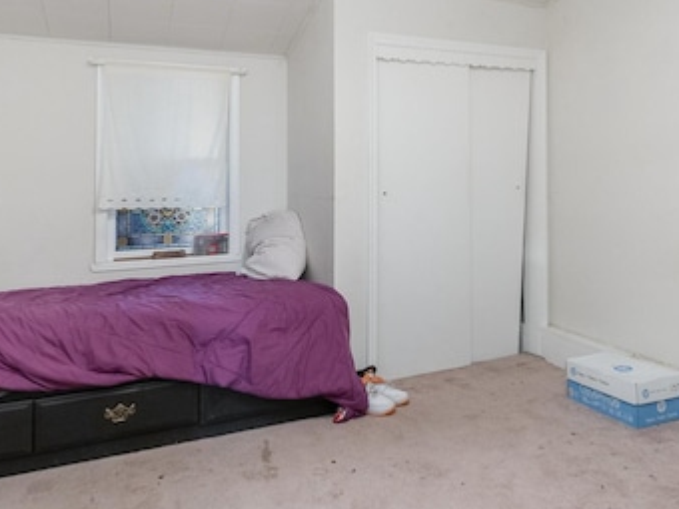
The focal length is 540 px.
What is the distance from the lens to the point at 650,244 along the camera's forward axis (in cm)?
269

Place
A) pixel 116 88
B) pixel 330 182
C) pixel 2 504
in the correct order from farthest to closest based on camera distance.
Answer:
pixel 116 88, pixel 330 182, pixel 2 504

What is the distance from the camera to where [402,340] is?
10.6 ft

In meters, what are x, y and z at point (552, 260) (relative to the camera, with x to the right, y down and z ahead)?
(1.42, 0.04, 3.43)

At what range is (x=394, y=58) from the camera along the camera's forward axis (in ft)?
10.1

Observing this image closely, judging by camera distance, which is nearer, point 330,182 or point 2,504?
point 2,504

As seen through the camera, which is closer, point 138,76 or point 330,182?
point 330,182

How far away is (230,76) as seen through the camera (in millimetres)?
3835

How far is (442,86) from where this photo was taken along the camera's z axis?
3.18 metres

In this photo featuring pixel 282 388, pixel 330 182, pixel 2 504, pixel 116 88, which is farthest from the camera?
pixel 116 88

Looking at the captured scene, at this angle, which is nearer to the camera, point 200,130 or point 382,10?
point 382,10

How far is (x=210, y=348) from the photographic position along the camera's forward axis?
2.55 metres

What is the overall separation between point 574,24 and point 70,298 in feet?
10.6

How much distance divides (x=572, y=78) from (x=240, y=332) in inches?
96.6

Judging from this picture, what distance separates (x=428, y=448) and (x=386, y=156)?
1611 millimetres

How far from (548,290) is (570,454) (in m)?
1.45

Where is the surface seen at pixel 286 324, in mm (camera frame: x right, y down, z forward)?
(-236, 325, 2646)

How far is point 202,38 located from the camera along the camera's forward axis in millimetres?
3597

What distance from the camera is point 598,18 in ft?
9.53

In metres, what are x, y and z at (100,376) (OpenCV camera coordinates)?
(-0.98, 0.50, 2.43)

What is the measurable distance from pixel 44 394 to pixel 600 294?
2824mm

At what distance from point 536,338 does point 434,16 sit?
217 cm

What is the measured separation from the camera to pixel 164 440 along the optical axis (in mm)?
2553
